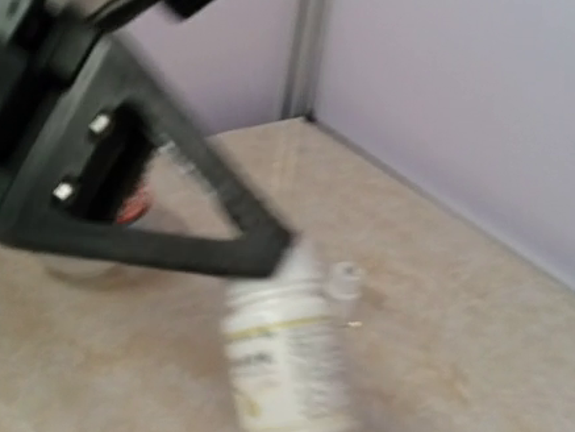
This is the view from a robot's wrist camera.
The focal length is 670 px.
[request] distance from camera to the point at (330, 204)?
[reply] roughly 28.9 inches
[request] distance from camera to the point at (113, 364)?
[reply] roughly 19.2 inches
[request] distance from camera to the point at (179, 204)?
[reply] roughly 27.1 inches
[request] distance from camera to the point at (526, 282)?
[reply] roughly 26.1 inches
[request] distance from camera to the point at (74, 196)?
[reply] roughly 7.1 inches
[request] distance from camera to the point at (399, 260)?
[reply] roughly 26.1 inches
